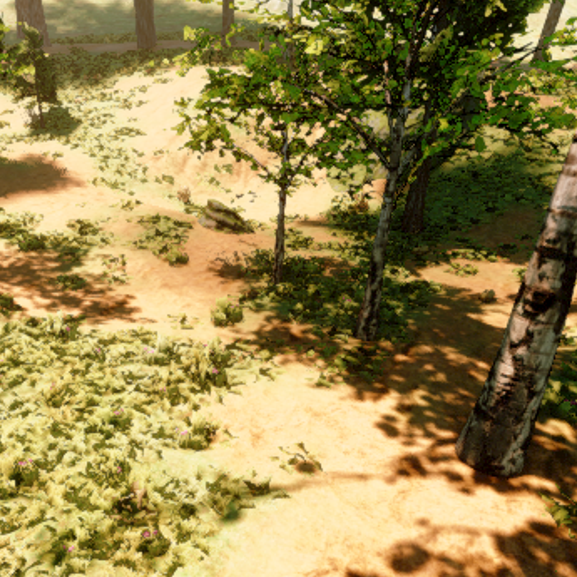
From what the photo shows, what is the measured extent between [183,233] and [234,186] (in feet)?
21.9

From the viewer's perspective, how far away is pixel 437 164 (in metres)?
21.4

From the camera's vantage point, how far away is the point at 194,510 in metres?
5.95

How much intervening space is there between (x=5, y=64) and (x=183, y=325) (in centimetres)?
2514

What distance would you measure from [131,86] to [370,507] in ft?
76.9

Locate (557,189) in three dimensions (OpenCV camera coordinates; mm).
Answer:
(2811, -991, 6572)

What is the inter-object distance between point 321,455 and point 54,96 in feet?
68.8

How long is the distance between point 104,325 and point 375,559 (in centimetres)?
726

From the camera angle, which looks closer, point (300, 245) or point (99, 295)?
point (99, 295)

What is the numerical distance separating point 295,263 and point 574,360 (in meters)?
6.49

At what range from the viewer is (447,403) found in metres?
8.95

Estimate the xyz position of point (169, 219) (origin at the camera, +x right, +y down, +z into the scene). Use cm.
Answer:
(-363, -200, 1609)

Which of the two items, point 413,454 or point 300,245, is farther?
point 300,245

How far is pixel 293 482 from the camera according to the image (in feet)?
21.9

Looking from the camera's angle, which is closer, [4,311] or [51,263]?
[4,311]

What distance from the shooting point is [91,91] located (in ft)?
82.1

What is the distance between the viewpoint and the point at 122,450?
6.79m

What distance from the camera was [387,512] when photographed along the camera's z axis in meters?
6.51

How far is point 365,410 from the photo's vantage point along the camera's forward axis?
8.56m

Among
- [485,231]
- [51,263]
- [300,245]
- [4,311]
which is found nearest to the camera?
[4,311]

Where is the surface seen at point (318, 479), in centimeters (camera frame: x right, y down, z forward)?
(37, 248, 682)

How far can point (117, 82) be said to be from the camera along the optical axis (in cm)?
2551

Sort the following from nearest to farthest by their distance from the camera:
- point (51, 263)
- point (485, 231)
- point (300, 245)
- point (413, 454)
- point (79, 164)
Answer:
point (413, 454), point (51, 263), point (300, 245), point (485, 231), point (79, 164)
